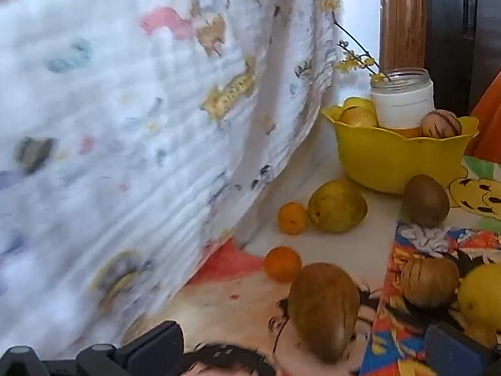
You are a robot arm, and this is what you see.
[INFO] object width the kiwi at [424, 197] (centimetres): 5.6
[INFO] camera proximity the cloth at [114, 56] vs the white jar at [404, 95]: cloth
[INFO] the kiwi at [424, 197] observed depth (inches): 15.9
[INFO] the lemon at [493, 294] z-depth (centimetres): 25.8
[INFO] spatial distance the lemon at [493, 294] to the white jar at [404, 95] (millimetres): 268
